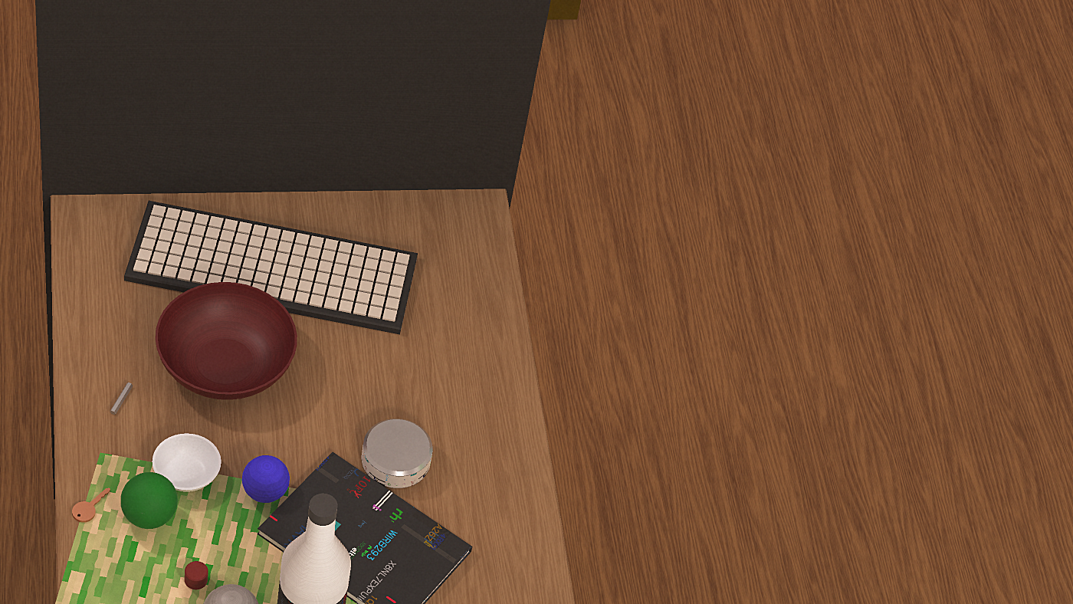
In three-dimensional space, how far apart are the key seen at (x=87, y=508) and the bowl seen at (x=187, y=461)? Approximately 0.13 m.
In three-dimensional space, how far apart are the ball seen at (x=149, y=500) and pixel (x=835, y=162)? Approximately 1.92 m.
In three-dimensional space, how far apart are pixel (x=205, y=462) and pixel (x=493, y=453)? Approximately 0.35 m.
In three-dimensional space, how far apart are pixel (x=852, y=97) and pixel (x=1013, y=489)? Approximately 0.88 m.
In three-dimensional space, how far apart are pixel (x=46, y=450) and pixel (x=375, y=431)? Approximately 1.00 m.
